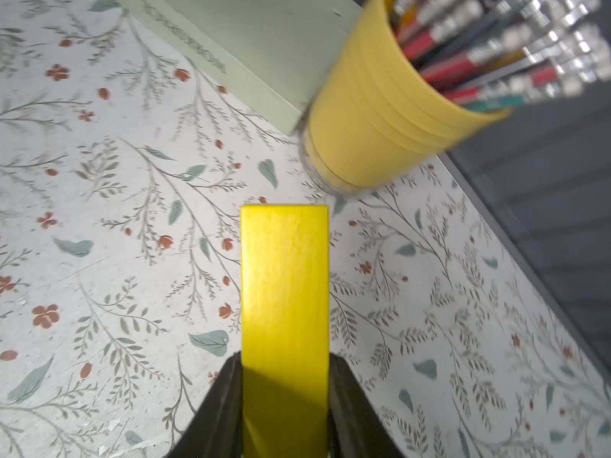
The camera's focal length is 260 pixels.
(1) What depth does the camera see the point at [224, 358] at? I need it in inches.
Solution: In camera coordinates, the point at [224, 358] has a depth of 8.5 inches.
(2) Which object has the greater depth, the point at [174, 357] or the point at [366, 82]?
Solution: Between the point at [174, 357] and the point at [366, 82], the object deeper in the scene is the point at [174, 357].
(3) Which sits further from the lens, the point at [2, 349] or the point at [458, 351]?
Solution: Of the point at [458, 351] and the point at [2, 349], the camera is farther from the point at [458, 351].
